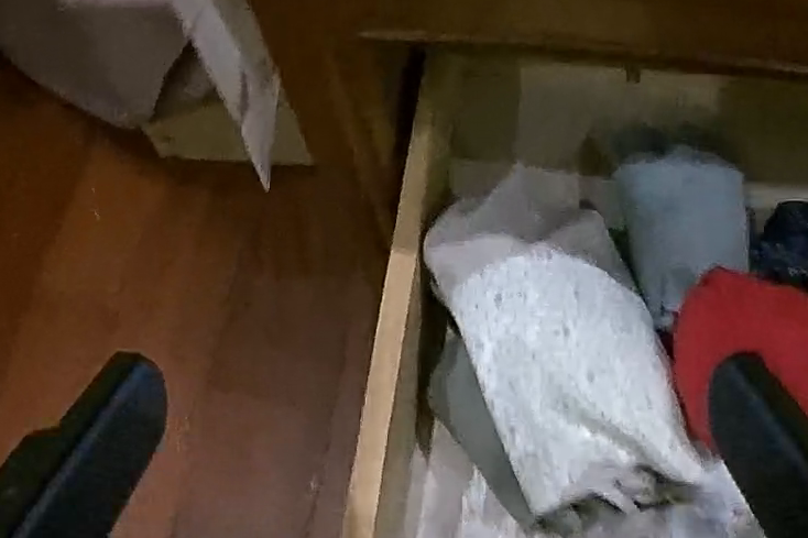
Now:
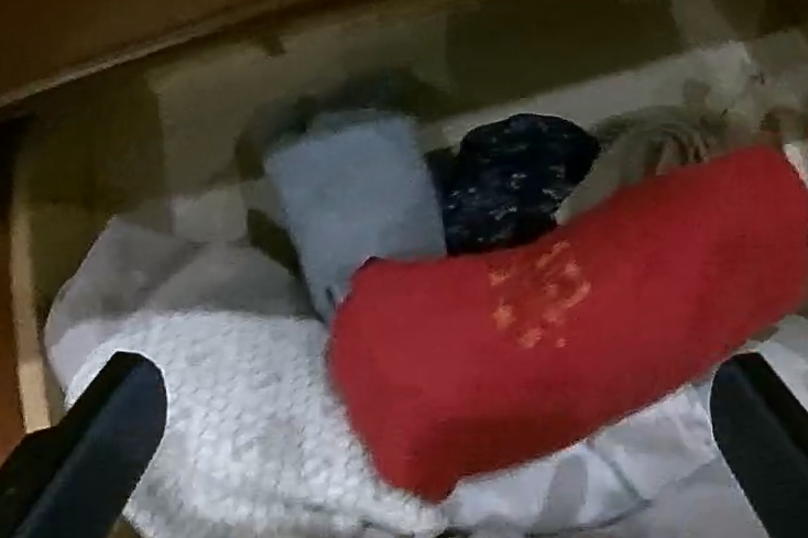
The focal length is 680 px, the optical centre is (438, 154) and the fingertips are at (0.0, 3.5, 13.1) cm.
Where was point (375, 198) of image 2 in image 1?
[711, 224]
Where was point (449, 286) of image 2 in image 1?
[786, 303]
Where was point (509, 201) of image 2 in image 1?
[804, 265]
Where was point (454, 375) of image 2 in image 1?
[783, 363]
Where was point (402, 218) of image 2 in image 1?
[729, 246]
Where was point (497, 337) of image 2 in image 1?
out of view
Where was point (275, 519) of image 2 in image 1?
[581, 438]
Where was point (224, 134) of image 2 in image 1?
[572, 130]
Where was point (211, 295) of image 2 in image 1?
[589, 251]
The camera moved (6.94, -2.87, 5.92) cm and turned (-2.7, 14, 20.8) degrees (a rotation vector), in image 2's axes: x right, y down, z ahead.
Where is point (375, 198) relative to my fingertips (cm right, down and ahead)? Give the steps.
Same point in image 1: (711, 224)
Lens distortion: too large to triangulate
Depth ≈ 23.0 cm
Right of the camera = (x − centre x) × depth / focal length = (375 − 438) × 23.0 / 680 = -2.1 cm
Down from the camera = (y − centre y) × depth / focal length = (198 − 154) × 23.0 / 680 = 1.5 cm
From the fingertips = (right, down, depth) − fingertips = (-2.1, 1.5, 23.0) − (0.0, 3.5, 13.1) = (-2.1, -2.0, 9.9) cm
Between the fingers? no
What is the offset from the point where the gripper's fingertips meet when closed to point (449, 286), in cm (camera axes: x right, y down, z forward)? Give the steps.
Same point in image 1: (786, 303)
Lens distortion: too large to triangulate
Depth ≈ 16.1 cm
Right of the camera = (x − centre x) × depth / focal length = (449 − 438) × 16.1 / 680 = 0.3 cm
Down from the camera = (y − centre y) × depth / focal length = (286 − 154) × 16.1 / 680 = 3.1 cm
From the fingertips = (right, down, depth) − fingertips = (0.3, 3.1, 16.1) − (0.0, 3.5, 13.1) = (0.3, -0.4, 3.0) cm
Between the fingers? no
